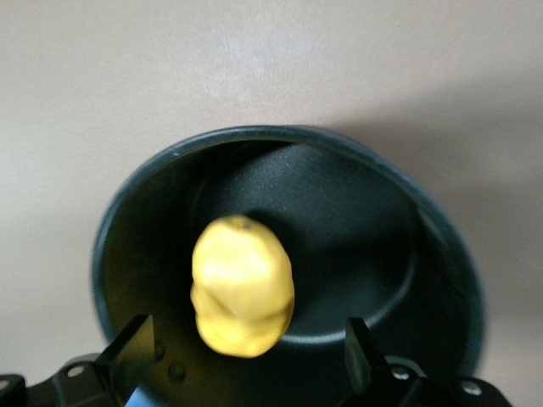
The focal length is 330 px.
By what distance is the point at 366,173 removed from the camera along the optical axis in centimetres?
19.4

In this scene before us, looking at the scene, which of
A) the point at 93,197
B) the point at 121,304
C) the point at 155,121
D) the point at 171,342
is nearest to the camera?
the point at 121,304

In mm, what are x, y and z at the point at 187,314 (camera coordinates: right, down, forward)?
(-53, 67, 202)

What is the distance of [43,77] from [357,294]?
0.861 feet

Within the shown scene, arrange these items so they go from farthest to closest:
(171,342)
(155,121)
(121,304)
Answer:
(155,121), (171,342), (121,304)

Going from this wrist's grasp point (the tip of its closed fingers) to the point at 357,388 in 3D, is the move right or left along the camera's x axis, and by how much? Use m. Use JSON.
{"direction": "right", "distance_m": 0.043}

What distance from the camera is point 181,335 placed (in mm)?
193

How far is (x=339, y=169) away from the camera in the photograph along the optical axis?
7.72 inches

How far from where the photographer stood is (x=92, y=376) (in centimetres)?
10.4

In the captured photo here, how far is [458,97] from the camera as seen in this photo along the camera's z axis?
0.580 feet

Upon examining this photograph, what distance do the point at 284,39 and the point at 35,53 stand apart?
175mm

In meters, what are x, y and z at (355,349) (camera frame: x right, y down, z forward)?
(0.032, 0.057, 0.128)

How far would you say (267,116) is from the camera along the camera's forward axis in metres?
0.203

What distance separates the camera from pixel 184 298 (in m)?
0.205

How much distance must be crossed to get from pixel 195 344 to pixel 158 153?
0.128 meters

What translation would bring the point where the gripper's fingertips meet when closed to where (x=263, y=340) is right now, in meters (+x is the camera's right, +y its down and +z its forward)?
(0.005, 0.016, 0.019)

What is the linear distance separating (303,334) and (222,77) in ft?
0.588

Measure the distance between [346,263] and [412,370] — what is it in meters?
0.107

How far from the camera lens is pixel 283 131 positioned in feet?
0.400

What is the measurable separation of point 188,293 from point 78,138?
0.139m

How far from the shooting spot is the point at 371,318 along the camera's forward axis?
0.697ft

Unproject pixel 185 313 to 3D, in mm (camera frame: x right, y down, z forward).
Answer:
(-54, 67, 201)

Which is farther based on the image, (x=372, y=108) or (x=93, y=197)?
(x=93, y=197)

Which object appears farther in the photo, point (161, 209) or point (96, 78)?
point (96, 78)

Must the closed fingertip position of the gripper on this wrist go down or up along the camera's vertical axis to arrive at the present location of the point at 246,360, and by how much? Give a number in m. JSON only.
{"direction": "down", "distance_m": 0.039}

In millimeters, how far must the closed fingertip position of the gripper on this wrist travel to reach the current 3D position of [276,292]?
21

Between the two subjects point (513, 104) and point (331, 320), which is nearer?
point (513, 104)
